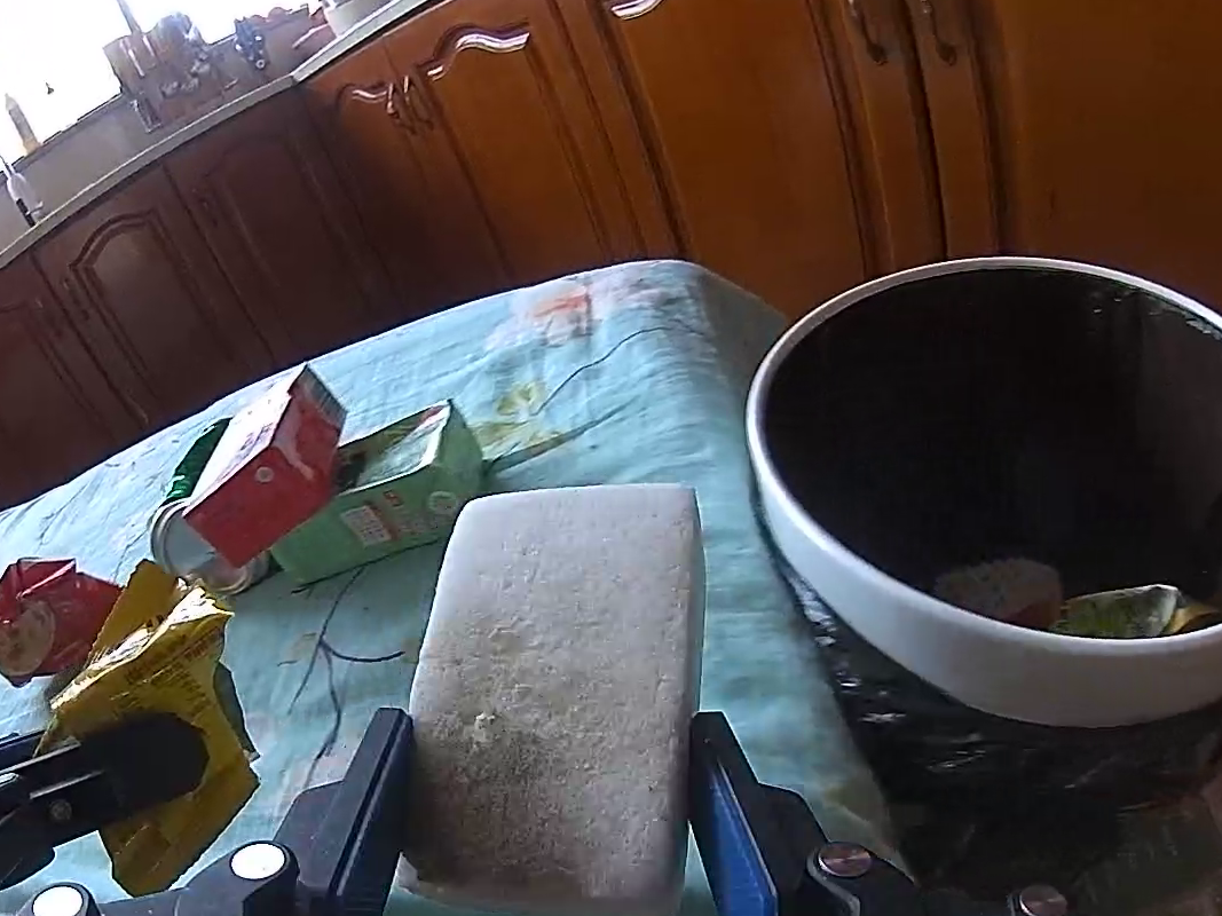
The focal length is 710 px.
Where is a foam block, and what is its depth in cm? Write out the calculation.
Pixel: (558, 680)
Opposite edges: (413, 684), (696, 707)
Apparent span = √((696 − 413)² + (707 − 684)²) = 284 px
Actual span ≈ 4.4 cm
Depth = focal length × actual span ÷ apparent span = 710 × 4.4 ÷ 284 = 11.0 cm
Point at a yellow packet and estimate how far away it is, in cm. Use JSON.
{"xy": [157, 649], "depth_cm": 12.4}
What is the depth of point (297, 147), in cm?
133.3
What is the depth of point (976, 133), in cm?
46.5
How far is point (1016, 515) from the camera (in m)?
0.270
